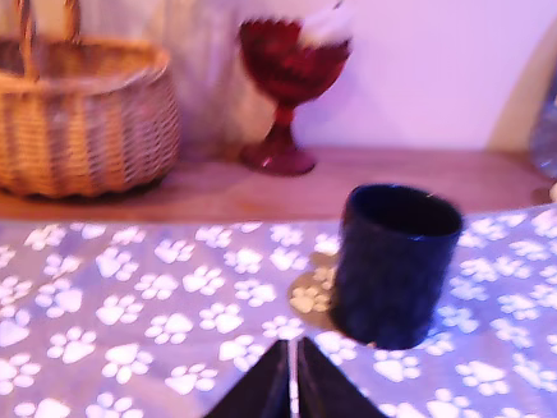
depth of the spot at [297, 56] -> 61.1 centimeters, roughly.
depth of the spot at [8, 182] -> 53.5 centimeters, roughly.
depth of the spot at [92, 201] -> 56.2 centimeters, roughly.
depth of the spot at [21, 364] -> 36.3 centimeters, roughly.
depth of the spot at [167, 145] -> 58.9 centimeters, roughly.
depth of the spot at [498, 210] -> 65.8 centimeters, roughly.
